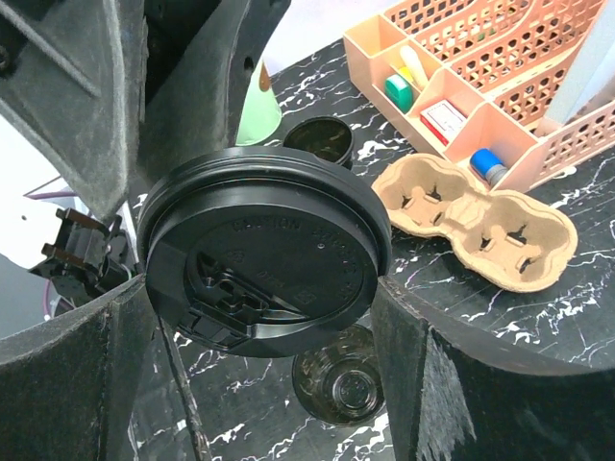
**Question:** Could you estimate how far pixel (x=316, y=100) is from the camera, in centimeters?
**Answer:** I'd estimate 68.6 centimeters.

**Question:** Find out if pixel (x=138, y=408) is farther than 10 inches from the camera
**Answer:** yes

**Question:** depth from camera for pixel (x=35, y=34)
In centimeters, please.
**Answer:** Around 10.7 centimeters.

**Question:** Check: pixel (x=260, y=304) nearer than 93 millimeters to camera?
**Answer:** no

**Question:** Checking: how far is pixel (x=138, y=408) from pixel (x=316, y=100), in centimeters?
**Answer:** It comes to 51.9 centimeters.

